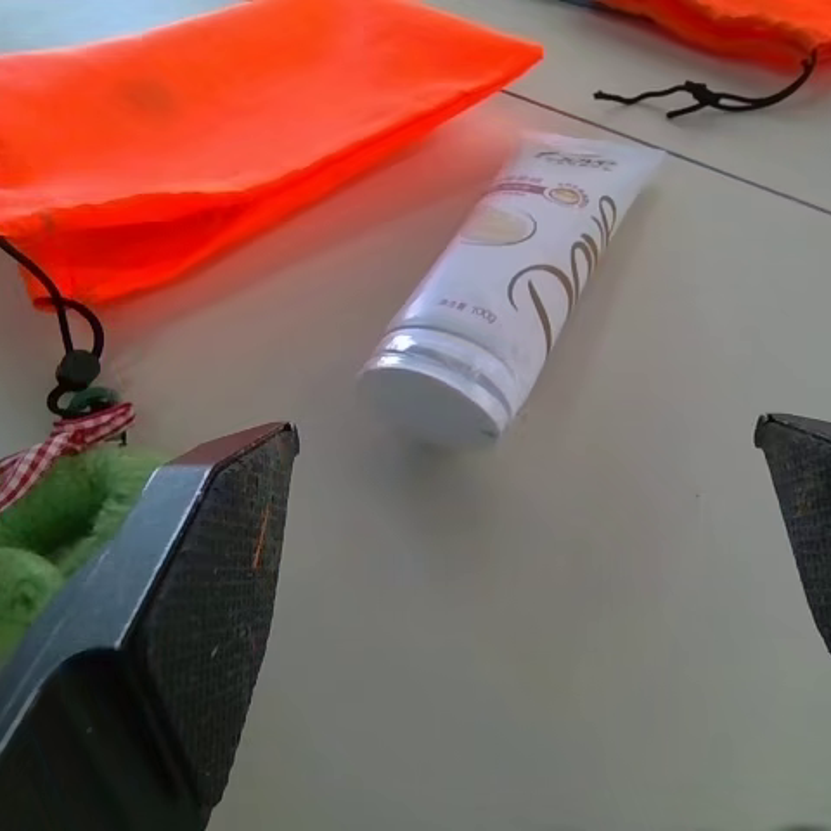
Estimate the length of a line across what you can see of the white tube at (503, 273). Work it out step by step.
True size ~ 4.1 cm
Endpoints: (452, 243), (570, 313)
Apparent size = sqrt((570 - 452)**2 + (313 - 243)**2) = 137 px
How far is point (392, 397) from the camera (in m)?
0.18
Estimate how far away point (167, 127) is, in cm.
25.1
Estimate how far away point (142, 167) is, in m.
0.23
